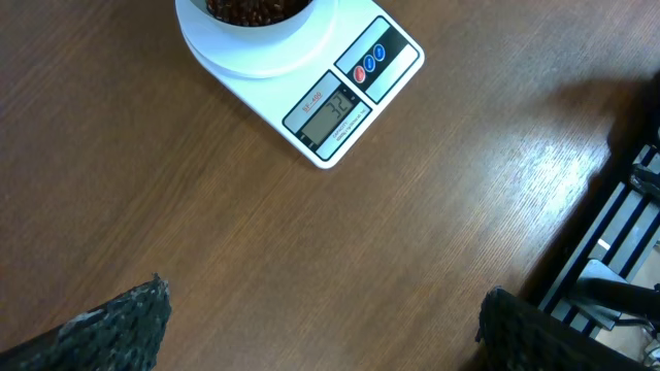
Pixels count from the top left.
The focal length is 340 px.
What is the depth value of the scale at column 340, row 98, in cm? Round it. Approximately 31 cm.
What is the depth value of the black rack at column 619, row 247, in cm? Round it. Approximately 31 cm.
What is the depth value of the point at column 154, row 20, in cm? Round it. Approximately 33 cm.
